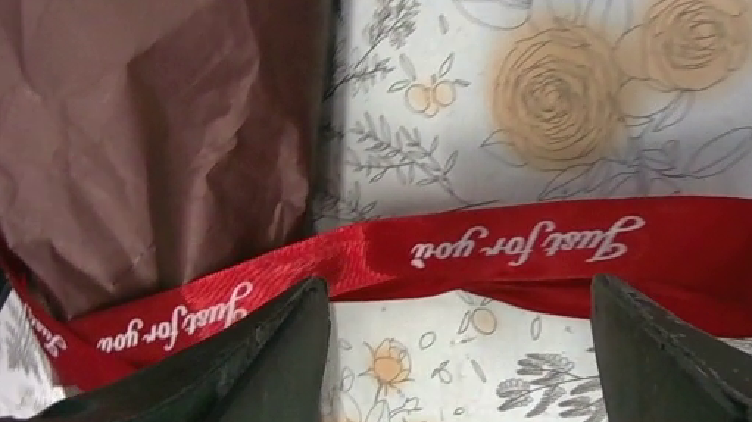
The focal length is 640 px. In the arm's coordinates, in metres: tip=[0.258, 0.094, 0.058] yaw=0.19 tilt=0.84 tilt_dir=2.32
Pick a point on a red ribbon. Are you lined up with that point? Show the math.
Red ribbon: pixel (701, 250)
Going straight down, the gripper lands at: (523, 255)
Offset right in the image ≈ 0.046 m
Offset up in the image ≈ 0.005 m
Image right, in the arm's axes = (cos(yaw), sin(yaw)) = (cos(0.19), sin(0.19)) = (0.982, 0.189)
Image up, in the arm's axes = (-sin(yaw), cos(yaw)) = (-0.189, 0.982)
Move = offset right * image right + offset up * image up = 0.046 * (0.982, 0.189) + 0.005 * (-0.189, 0.982) = (0.044, 0.014) m
Target = tip + move = (0.258, 0.094) + (0.044, 0.014) = (0.302, 0.108) m
Distance to move = sqrt(0.044^2 + 0.014^2) = 0.046 m
Lined up (within 0.02 m)? 0.046 >= 0.02, so no
